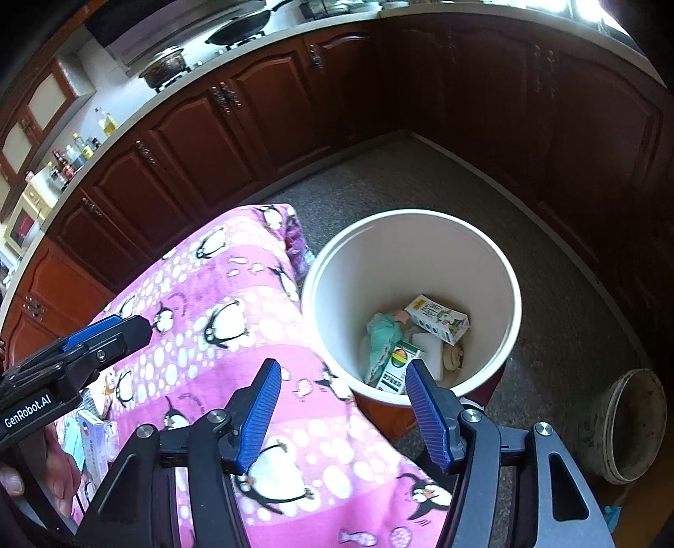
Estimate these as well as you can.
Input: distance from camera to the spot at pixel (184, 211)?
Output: 109.5 centimetres
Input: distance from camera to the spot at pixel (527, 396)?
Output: 53.7 centimetres
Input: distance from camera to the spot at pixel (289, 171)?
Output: 120.3 centimetres
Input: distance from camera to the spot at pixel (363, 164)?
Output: 122.7 centimetres
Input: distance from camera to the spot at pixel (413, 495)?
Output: 13.2 centimetres
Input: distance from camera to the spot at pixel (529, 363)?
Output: 57.6 centimetres
